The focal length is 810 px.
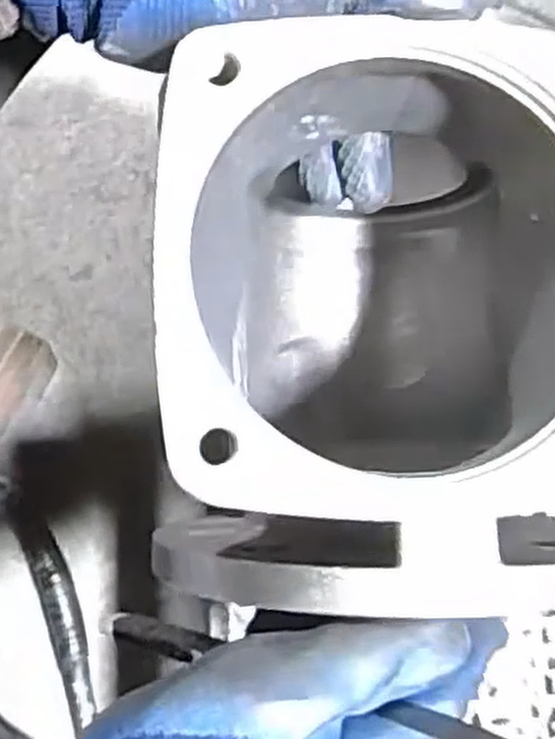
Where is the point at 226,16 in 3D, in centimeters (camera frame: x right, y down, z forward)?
(-1.6, -10.9, 24.0)

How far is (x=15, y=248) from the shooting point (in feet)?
2.100

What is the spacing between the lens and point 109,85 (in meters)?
0.643

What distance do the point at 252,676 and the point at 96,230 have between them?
470 mm

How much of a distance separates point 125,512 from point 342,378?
28.4cm

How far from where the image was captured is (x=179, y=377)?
0.238m

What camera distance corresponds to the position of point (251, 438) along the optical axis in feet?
0.784

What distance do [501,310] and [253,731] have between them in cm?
22.1

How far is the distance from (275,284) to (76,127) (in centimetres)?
34.4

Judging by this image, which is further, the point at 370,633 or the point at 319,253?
the point at 319,253

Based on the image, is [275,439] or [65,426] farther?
[65,426]

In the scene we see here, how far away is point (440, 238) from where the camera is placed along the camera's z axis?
0.387 metres

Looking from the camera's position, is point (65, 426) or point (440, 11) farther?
point (65, 426)

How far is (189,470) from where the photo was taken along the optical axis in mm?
233

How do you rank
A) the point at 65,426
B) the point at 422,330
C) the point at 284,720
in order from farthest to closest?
the point at 65,426 → the point at 422,330 → the point at 284,720

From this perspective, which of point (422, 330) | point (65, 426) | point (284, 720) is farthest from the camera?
point (65, 426)

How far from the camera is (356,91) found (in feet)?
0.904

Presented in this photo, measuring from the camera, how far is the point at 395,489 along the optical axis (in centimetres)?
24.2

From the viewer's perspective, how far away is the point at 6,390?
0.609 metres

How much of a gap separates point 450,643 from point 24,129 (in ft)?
1.772

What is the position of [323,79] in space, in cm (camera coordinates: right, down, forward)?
(1.5, -9.6, 26.0)

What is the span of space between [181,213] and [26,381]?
41.4 cm

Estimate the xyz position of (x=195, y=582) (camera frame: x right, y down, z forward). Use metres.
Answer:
(-0.027, 0.069, 0.276)
